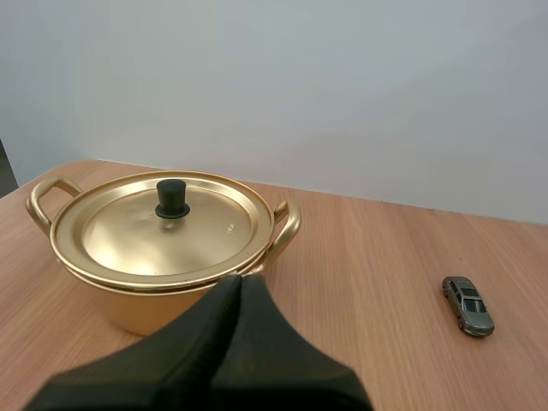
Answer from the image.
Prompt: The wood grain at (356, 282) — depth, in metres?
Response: 0.330 m.

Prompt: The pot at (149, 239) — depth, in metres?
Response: 0.238 m.

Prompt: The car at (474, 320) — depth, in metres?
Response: 0.284 m.

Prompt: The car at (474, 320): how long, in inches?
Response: 2.2 in.

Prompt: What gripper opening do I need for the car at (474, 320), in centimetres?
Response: 2.9 cm.

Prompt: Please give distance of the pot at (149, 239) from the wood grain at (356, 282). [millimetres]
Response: 200 mm.

